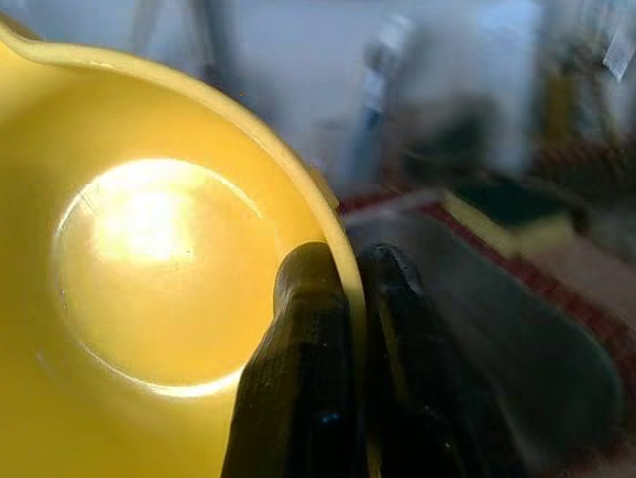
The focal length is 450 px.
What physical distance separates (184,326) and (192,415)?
2.8 cm

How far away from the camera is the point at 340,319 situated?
70mm

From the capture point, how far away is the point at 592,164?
575mm

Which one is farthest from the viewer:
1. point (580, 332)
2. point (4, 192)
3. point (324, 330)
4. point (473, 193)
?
point (473, 193)

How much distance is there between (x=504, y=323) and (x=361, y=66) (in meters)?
0.31

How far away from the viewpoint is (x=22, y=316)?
135mm

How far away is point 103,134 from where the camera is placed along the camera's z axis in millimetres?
119

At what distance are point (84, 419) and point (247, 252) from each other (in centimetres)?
7.4

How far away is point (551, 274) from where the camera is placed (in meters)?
0.35

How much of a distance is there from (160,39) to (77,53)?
393 mm

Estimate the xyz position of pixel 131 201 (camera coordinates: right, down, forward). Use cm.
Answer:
(-5.5, -1.1, 13.0)

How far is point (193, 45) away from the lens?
0.43 meters

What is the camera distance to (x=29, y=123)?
0.11 meters

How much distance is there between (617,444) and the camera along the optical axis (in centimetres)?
22.3

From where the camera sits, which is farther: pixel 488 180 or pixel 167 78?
pixel 488 180

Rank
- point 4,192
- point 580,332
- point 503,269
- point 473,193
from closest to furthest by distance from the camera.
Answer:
point 4,192 < point 580,332 < point 503,269 < point 473,193

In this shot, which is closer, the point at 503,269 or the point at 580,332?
the point at 580,332

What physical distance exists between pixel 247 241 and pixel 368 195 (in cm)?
37.9

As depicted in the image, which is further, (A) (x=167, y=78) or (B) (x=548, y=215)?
(B) (x=548, y=215)

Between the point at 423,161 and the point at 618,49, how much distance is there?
0.999 feet

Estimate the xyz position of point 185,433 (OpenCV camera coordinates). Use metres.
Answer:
(-0.041, 0.059, 0.134)

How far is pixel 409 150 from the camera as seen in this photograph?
1.505 ft

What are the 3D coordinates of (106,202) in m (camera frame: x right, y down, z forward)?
(-0.064, -0.011, 0.131)
